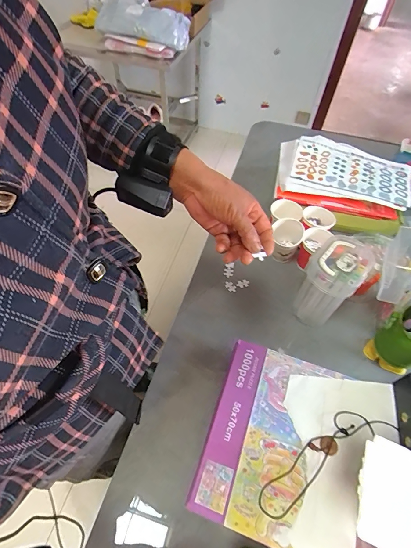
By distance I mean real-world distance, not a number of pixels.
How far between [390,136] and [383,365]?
2.086m

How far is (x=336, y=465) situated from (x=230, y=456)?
151 mm

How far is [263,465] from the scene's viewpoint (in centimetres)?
44.1

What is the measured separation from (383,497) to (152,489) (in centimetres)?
32.2

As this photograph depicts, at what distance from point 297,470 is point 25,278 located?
1.453 feet

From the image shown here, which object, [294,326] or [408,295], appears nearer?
[408,295]

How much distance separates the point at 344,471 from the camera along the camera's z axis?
0.436 m

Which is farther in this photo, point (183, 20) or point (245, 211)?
point (183, 20)

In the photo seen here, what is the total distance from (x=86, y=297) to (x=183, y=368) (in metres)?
0.340

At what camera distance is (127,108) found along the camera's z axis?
0.364 m

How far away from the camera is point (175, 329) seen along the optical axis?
60.4cm

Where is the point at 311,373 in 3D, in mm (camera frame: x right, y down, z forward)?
(177, 166, 513)

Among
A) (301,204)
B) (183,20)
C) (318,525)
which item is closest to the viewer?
(318,525)

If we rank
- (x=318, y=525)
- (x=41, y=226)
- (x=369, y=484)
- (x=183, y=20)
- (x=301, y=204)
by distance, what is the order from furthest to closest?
(x=183, y=20) → (x=301, y=204) → (x=318, y=525) → (x=369, y=484) → (x=41, y=226)

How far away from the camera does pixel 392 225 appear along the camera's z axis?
0.693m

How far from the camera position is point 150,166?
1.198ft

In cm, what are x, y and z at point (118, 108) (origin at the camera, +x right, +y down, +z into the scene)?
(-10.1, -19.3, 35.8)

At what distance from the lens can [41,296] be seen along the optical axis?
198 millimetres

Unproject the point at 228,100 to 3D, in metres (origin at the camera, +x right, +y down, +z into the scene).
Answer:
(0.131, -1.004, 1.782)

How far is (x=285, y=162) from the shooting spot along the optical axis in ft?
2.455

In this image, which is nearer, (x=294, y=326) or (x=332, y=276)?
(x=332, y=276)

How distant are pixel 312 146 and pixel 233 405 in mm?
607

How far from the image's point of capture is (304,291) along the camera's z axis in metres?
0.576
